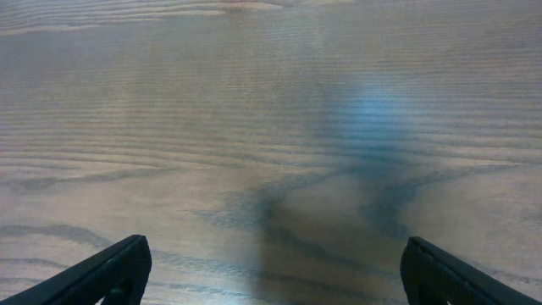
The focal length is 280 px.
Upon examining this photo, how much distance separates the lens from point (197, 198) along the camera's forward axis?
21.5 cm

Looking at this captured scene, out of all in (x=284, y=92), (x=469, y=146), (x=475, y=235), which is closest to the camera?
(x=475, y=235)

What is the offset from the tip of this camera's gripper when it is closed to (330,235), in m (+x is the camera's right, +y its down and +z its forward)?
(0.041, 0.023, 0.094)

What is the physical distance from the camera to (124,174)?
0.766 ft

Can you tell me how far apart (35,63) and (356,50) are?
13.94 inches

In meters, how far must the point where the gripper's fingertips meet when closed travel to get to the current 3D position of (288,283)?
0.101

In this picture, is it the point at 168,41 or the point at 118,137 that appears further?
the point at 168,41

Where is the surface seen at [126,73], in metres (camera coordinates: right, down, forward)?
(-0.151, -0.082, 0.282)

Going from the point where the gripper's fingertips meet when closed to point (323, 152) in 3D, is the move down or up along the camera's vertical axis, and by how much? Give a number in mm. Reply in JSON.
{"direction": "up", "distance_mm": 34}

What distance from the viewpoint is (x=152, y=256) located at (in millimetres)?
202

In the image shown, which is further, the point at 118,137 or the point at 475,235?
the point at 118,137

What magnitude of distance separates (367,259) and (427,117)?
118mm

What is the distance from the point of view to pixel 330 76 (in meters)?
0.241

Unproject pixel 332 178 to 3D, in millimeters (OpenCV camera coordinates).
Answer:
(44, 19, 205)

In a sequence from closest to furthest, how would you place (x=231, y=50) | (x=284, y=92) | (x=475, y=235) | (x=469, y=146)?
(x=475, y=235)
(x=469, y=146)
(x=284, y=92)
(x=231, y=50)

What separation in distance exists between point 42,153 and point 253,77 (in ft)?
0.694

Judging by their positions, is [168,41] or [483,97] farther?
[168,41]

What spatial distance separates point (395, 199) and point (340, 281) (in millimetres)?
68

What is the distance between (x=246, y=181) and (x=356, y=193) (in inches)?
3.23

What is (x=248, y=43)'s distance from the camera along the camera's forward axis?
27.3 centimetres

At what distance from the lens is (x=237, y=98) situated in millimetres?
247

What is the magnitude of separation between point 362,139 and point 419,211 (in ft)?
0.213

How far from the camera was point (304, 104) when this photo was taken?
0.768ft

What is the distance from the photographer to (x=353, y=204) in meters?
0.195

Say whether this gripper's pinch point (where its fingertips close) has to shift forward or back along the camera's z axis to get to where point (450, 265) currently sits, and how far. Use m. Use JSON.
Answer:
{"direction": "back", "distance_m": 0.024}

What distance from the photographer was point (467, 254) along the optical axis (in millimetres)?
172

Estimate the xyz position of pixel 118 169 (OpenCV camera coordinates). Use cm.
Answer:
(-13.3, 1.4, 23.6)
